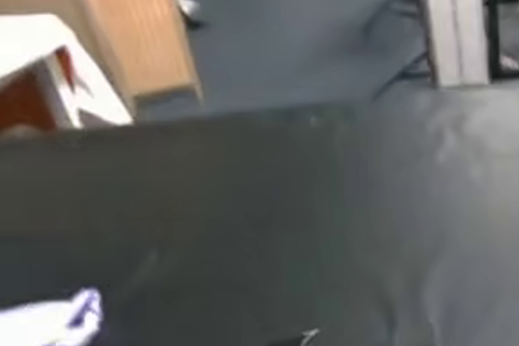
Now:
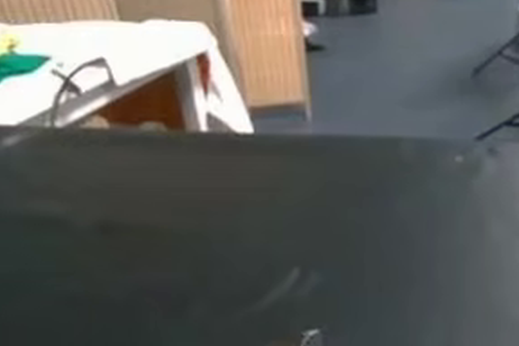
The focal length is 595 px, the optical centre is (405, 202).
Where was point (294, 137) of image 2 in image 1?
[161, 123]
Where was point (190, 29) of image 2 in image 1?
[40, 23]
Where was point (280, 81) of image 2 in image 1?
[163, 64]
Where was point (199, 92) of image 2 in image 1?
[64, 89]
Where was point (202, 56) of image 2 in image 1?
[61, 50]
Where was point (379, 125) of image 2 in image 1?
[274, 95]
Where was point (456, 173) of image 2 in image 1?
[312, 135]
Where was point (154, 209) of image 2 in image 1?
[9, 217]
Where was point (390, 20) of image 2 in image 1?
out of view
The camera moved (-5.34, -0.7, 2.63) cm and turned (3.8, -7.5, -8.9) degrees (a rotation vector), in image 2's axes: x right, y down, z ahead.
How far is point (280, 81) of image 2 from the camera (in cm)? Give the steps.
Same point in image 1: (163, 64)
Lens distortion: small
Without the rotation = (163, 64) rotated by (-3.8, 7.5, 8.9) degrees = (272, 82)
Disparity in x = 272 - 280 = -8 px, too small to triangulate
Estimated depth ≈ 277.5 cm
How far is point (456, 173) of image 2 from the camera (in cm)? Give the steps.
Same point in image 1: (312, 135)
Lens distortion: small
Without the rotation = (312, 135) rotated by (-3.8, 7.5, 8.9) degrees = (399, 168)
Disparity in x = 399 - 456 = -57 px
Pixels from centre = 399 - 405 = -6 px
Depth = (focal length · move right - pixels from centre · move ahead) / disparity = (595 · (-5.34) - (-6) · 2.63) / (-57) = (-3177.3 - (-15.78)) / (-57) = -3161.52 / (-57) = 55.5 cm
